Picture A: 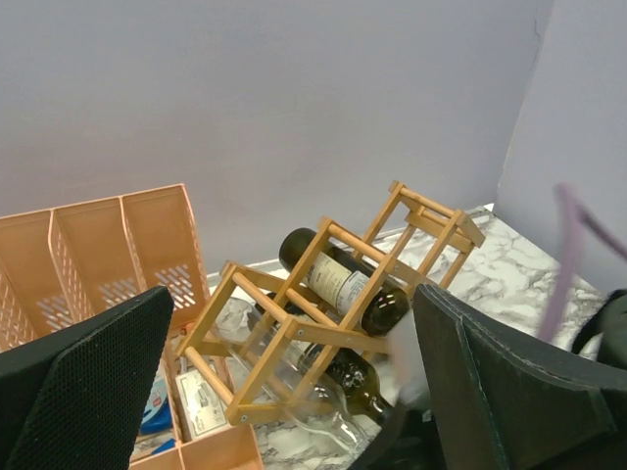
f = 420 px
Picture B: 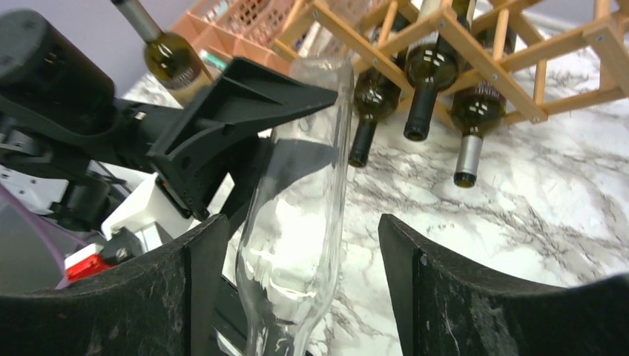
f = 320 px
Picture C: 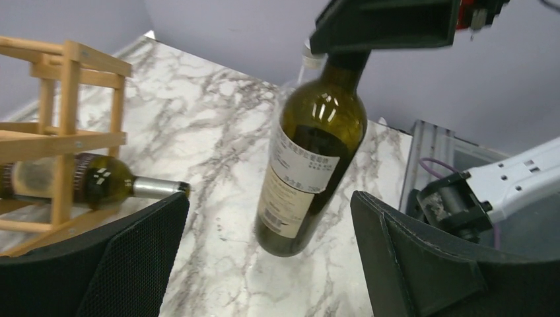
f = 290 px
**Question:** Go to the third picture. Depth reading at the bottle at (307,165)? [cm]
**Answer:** 23.2 cm

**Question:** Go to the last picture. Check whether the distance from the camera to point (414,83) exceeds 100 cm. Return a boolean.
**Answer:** False

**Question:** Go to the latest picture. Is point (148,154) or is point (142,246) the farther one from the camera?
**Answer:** Point (148,154)

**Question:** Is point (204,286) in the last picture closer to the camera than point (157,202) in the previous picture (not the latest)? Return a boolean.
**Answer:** False

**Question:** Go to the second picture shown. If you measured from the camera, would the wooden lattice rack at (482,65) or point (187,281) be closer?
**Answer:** Point (187,281)

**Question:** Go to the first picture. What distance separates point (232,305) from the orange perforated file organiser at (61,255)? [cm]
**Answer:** 21.3 cm

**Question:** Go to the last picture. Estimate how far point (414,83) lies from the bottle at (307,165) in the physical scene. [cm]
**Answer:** 49.4 cm

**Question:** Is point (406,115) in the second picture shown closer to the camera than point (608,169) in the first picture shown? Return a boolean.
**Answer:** True

